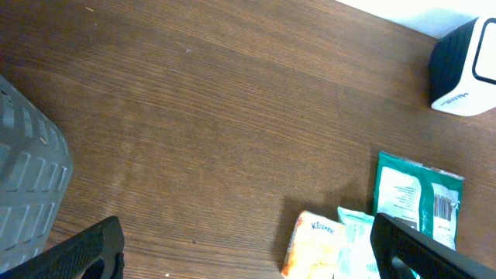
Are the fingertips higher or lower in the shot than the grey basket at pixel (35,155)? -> lower
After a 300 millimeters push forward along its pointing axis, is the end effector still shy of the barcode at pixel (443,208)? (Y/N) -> N
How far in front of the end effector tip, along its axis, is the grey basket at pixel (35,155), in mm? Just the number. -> 87
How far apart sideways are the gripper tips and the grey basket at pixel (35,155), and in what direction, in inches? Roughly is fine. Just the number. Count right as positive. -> -6
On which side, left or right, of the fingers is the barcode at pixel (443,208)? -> right
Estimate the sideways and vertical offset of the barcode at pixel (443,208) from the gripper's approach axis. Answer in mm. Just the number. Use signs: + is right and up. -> (269, -163)
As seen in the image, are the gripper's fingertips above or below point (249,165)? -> below
